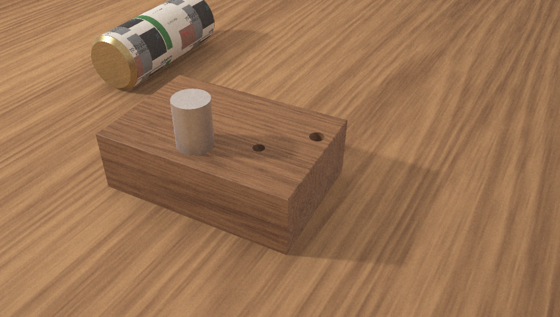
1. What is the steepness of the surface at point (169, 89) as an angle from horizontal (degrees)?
Approximately 0 degrees
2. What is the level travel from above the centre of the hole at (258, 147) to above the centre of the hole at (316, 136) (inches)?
Approximately 1.6 inches
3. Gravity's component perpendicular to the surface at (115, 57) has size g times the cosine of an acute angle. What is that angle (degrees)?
Approximately 90 degrees
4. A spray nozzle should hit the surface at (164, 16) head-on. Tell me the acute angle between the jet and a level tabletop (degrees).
Approximately 64 degrees
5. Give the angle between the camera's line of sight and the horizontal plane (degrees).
Approximately 37 degrees
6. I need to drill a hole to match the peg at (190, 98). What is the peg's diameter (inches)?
Approximately 1.0 inches
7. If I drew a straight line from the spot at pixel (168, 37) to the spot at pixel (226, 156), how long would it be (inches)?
Approximately 8.3 inches
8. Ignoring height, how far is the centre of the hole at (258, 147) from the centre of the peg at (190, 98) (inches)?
Approximately 1.6 inches
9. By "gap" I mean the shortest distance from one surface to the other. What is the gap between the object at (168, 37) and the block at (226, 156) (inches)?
Approximately 2.5 inches
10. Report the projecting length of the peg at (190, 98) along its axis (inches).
Approximately 1.3 inches
